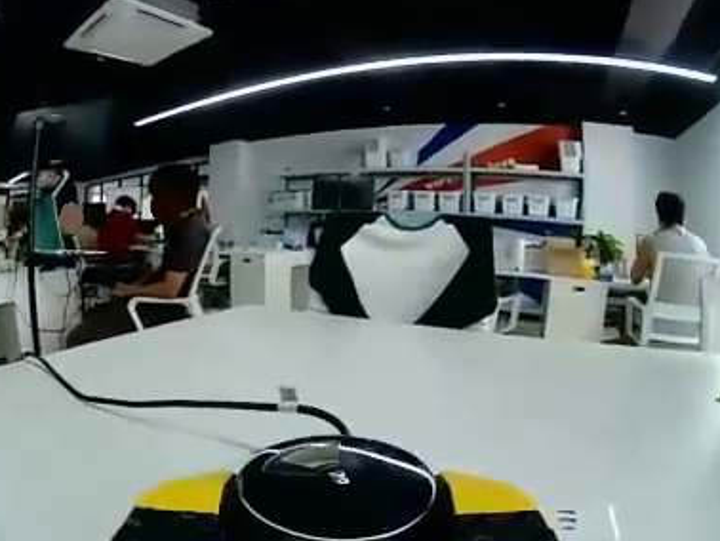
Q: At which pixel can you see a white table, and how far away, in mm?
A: column 75, row 469, 244 mm
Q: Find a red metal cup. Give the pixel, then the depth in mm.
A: I can't see the red metal cup here.
